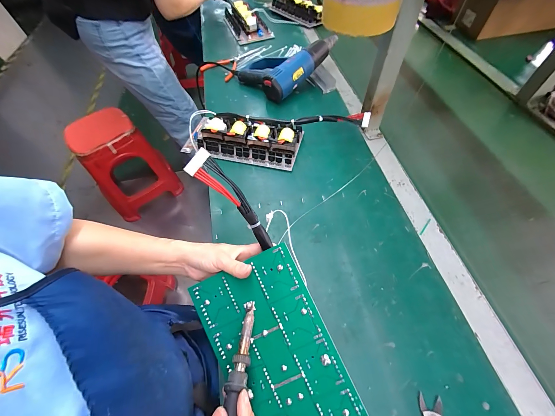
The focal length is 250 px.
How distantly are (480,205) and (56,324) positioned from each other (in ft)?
2.22

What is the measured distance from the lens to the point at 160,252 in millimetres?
329

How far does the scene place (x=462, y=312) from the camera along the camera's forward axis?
0.40m

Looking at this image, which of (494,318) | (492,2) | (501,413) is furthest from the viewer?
(492,2)

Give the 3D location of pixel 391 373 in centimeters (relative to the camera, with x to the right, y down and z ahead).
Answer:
(16.6, 24.0, 36.4)

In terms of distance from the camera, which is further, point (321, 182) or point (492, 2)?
point (492, 2)

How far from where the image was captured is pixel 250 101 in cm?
75.0

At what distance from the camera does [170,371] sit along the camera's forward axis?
0.25 meters

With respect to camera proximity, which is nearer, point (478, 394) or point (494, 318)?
point (478, 394)

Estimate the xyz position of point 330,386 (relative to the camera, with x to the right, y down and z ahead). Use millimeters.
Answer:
(63, 211, 297)

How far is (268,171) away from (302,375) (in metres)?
0.41

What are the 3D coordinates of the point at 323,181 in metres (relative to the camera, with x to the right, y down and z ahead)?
(0.104, -0.059, 0.565)

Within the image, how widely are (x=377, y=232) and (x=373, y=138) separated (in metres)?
0.27

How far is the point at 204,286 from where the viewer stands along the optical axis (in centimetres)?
32.1

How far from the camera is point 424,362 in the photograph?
1.207 ft

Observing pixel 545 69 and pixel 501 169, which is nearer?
pixel 501 169

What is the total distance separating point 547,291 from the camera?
0.42m

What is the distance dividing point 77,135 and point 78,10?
1.616ft

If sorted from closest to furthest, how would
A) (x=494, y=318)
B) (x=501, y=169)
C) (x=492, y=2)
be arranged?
(x=494, y=318) → (x=501, y=169) → (x=492, y=2)

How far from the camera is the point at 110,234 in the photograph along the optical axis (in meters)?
0.33

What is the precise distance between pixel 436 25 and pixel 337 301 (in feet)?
3.76

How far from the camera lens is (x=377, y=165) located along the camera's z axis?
58.1 centimetres

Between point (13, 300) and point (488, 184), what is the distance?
72.5 cm
